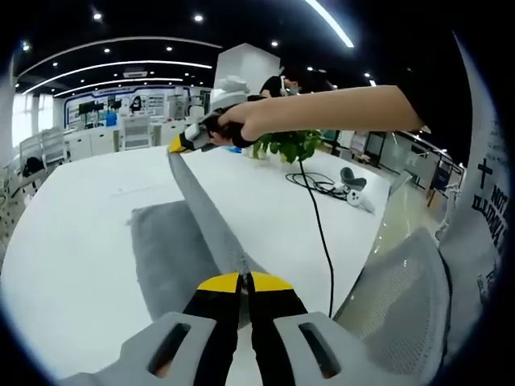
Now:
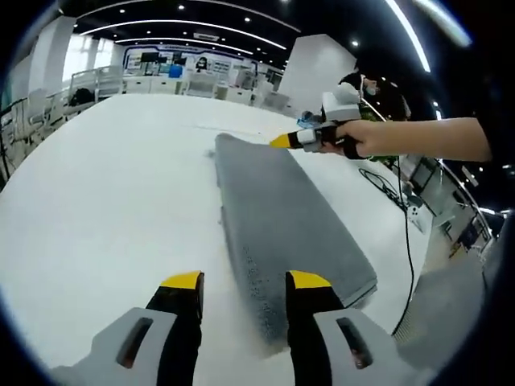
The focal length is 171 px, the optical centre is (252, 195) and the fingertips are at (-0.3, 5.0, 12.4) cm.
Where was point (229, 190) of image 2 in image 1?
[143, 261]
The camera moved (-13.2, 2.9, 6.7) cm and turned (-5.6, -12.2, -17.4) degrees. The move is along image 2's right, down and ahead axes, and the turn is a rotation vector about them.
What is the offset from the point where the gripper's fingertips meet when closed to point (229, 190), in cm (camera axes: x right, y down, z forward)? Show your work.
Same point in image 1: (143, 261)
Lens distortion: too large to triangulate
Depth ≈ 23.4 cm
Right of the camera = (x - centre x) × depth / focal length = (229 - 252) × 23.4 / 171 = -3.1 cm
Down from the camera = (y - centre y) × depth / focal length = (190 - 195) × 23.4 / 171 = -0.7 cm
Offset = (right, down, depth) - fingertips = (-3.1, -0.7, 23.4) - (-0.3, 5.0, 12.4) = (-2.8, -5.7, 11.0) cm
Between the fingers? no
